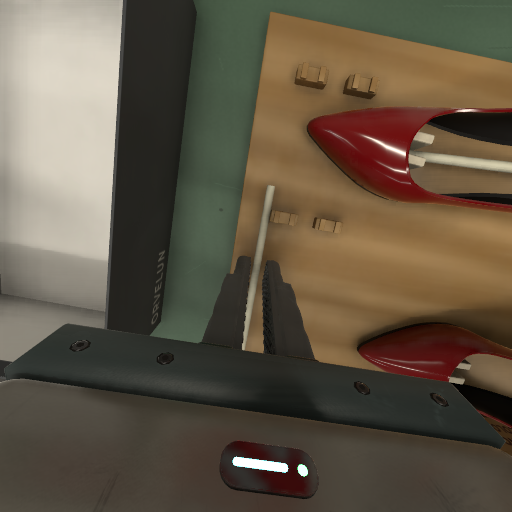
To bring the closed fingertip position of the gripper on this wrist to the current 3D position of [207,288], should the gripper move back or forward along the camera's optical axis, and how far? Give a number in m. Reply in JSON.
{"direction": "forward", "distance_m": 0.028}

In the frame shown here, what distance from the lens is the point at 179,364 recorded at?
0.216ft

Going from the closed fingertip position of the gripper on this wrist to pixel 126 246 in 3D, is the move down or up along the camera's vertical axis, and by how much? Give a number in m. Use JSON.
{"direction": "up", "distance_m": 0.019}

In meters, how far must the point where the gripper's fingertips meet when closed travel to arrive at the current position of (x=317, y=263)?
0.060

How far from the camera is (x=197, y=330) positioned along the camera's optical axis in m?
0.246

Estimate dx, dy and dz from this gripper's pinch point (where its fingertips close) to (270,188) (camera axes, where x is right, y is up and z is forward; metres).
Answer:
(0.012, 0.071, -0.009)

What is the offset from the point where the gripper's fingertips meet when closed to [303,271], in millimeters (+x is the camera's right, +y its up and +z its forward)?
(45, -2, 15)

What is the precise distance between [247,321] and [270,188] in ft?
0.417

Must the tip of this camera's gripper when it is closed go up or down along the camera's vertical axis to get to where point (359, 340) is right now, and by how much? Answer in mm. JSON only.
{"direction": "down", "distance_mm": 74}

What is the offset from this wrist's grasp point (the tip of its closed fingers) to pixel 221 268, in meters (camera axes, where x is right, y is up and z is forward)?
(-0.035, 0.001, 0.023)

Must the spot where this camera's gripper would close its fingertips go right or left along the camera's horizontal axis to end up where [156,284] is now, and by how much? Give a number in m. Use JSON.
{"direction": "left", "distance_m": 0.090}

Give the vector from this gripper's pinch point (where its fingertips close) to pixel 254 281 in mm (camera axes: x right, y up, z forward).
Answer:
(-2, -11, 11)

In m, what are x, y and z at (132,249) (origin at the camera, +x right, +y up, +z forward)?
(-0.081, 0.004, 0.153)

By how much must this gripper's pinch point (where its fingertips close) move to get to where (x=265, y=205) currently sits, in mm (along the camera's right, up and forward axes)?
(8, 57, -5)

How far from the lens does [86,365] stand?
6.0 centimetres

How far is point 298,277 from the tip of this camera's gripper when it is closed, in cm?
4.4

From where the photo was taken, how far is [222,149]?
0.206m

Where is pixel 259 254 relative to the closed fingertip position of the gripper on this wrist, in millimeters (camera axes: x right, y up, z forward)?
(3, 14, 5)
